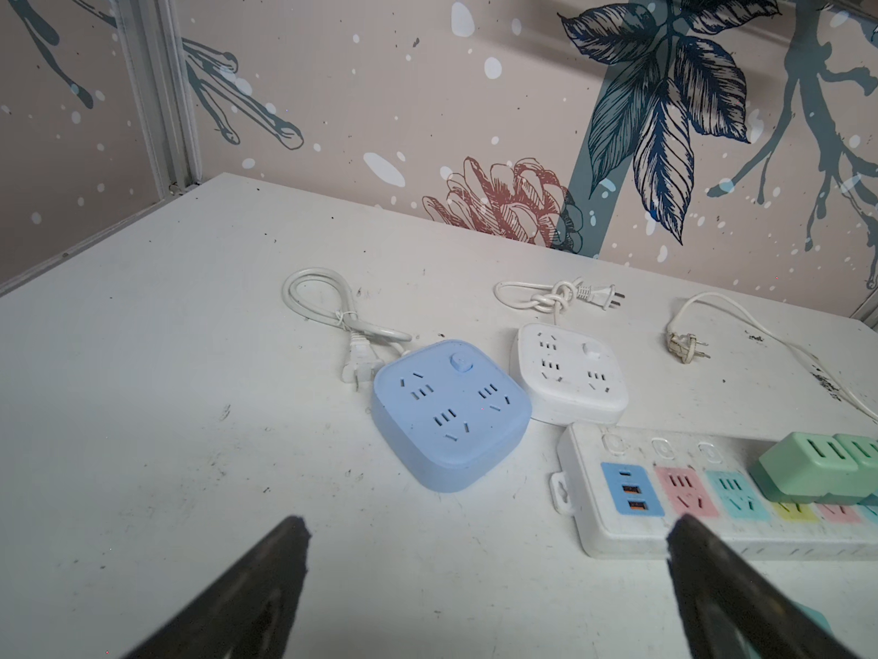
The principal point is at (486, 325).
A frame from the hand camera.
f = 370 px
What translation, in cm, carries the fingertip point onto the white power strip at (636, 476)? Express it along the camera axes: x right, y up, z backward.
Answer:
10.2, -4.6, -15.4
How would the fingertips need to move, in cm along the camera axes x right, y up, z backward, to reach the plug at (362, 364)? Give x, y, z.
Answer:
-9.4, 2.0, -19.1
